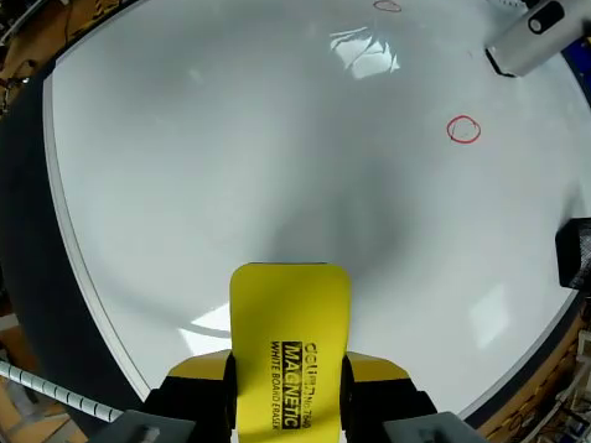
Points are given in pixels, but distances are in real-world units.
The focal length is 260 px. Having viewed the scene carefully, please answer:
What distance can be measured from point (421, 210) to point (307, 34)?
0.595ft

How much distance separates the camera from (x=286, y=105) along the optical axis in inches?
7.24

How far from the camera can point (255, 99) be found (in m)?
0.183

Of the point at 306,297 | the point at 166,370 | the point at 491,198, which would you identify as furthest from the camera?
the point at 491,198

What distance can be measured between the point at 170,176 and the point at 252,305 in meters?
0.128

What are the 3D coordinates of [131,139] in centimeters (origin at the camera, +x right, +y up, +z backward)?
(-13.2, 7.0, -17.6)

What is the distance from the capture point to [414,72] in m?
0.193

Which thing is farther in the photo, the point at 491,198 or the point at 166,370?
the point at 491,198

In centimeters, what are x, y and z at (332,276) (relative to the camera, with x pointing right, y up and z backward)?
(1.4, -2.1, -9.8)

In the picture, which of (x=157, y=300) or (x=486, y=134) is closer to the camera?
(x=157, y=300)

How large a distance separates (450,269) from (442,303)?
0.094 feet

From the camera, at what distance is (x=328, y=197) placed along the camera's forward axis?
0.591ft

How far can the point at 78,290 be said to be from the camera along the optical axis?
16.3 cm

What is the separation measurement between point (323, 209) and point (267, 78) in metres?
0.114

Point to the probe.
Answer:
(537, 34)

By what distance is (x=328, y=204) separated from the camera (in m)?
0.180

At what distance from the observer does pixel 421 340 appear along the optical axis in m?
0.176

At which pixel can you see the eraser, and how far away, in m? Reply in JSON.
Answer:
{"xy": [290, 354], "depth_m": 0.093}

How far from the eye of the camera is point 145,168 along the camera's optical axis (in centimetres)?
17.4
